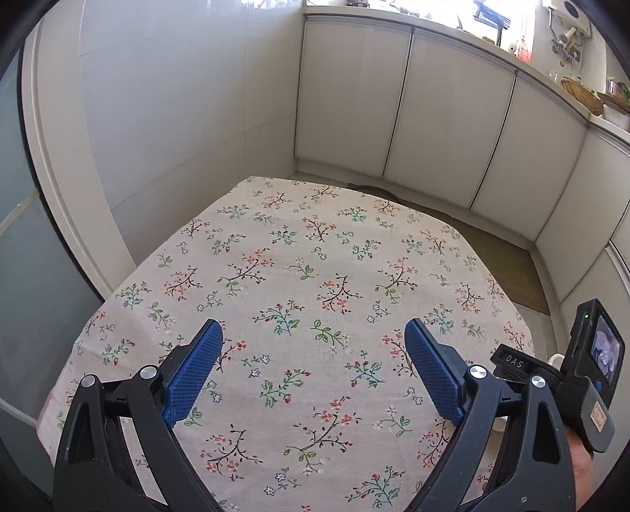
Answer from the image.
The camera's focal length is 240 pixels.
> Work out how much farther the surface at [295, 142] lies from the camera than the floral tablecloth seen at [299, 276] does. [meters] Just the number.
0.661
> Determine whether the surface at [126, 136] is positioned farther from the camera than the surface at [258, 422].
Yes.
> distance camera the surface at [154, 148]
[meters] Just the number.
0.369
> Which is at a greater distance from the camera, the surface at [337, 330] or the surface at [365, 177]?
surface at [365, 177]
